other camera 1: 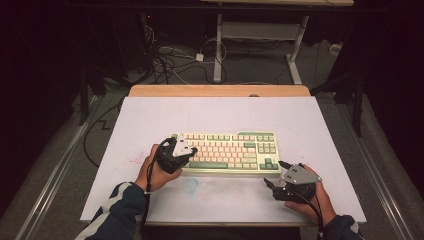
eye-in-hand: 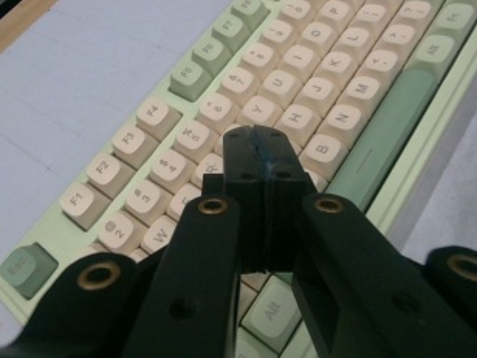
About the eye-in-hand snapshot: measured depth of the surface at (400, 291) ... 54 mm
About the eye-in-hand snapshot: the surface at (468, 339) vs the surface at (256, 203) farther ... the surface at (256, 203)
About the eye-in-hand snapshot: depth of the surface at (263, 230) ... 92 mm
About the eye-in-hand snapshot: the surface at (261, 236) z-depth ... 92 mm
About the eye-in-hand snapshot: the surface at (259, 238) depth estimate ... 92 mm
